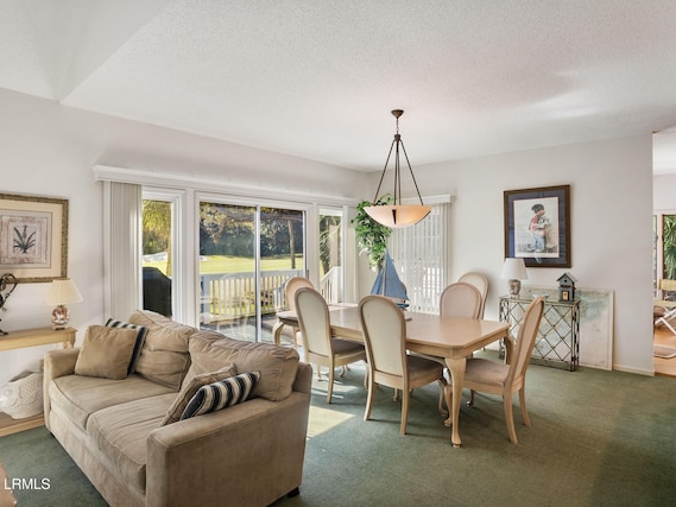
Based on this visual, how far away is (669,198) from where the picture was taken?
6700mm

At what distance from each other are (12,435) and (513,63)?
4290mm

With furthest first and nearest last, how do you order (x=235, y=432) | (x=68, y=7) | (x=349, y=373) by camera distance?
(x=349, y=373), (x=68, y=7), (x=235, y=432)

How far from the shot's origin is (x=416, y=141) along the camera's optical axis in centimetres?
467

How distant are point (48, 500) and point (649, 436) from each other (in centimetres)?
377

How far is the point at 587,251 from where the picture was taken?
15.2ft

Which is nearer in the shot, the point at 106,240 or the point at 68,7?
the point at 68,7

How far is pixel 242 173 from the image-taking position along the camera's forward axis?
15.7 ft

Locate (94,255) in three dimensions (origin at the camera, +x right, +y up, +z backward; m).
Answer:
(-2.16, -0.02, -3.66)

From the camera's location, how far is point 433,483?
232 centimetres

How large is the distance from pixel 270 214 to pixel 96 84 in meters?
2.47

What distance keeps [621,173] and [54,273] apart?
558 centimetres

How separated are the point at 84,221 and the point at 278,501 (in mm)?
2863

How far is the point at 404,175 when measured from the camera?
6130mm

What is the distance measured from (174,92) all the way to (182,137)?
1.14 meters

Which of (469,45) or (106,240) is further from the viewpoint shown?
(106,240)

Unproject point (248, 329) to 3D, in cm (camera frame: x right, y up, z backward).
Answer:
(-109, -93, -504)

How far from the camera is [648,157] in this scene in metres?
4.28

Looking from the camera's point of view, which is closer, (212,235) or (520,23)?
(520,23)

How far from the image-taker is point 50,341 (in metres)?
3.18

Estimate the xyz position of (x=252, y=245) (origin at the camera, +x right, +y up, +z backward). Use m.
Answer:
(-1.04, 0.10, -5.03)

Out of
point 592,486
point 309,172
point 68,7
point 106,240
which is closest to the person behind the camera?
point 592,486

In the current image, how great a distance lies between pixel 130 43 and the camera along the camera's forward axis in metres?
2.41
